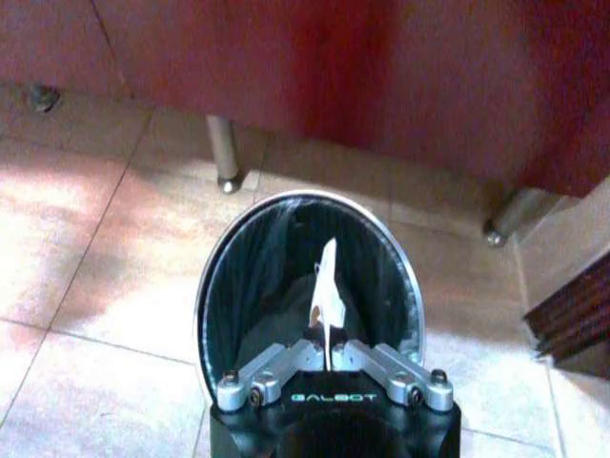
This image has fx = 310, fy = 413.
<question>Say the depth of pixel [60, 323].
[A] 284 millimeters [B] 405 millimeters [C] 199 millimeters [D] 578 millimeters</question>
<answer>D</answer>
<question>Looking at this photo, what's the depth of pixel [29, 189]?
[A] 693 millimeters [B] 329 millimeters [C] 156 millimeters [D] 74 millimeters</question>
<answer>A</answer>
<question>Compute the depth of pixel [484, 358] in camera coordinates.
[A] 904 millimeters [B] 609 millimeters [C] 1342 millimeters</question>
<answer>B</answer>
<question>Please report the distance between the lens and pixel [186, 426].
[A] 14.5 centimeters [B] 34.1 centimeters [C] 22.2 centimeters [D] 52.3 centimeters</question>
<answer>D</answer>
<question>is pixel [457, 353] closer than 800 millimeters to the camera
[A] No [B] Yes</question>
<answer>B</answer>
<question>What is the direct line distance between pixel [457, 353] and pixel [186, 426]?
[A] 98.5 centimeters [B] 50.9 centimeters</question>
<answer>B</answer>
